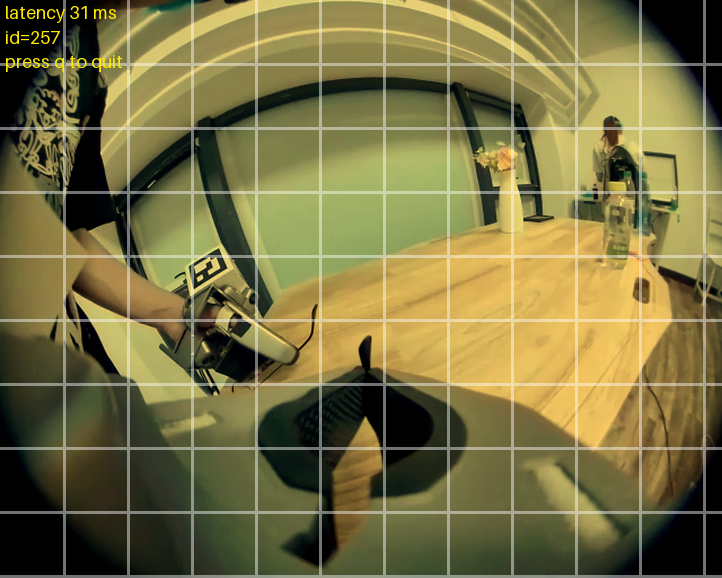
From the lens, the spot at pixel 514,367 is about 129 mm away.
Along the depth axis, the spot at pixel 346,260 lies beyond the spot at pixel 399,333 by 791 mm.
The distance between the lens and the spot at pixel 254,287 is 846 mm.
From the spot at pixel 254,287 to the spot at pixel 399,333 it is 897 mm.
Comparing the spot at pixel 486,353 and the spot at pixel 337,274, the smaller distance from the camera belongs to the spot at pixel 486,353.
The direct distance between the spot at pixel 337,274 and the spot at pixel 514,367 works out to 580 mm.
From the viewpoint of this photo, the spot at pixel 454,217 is 1102 mm away.
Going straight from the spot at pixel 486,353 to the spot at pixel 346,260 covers 934 mm.
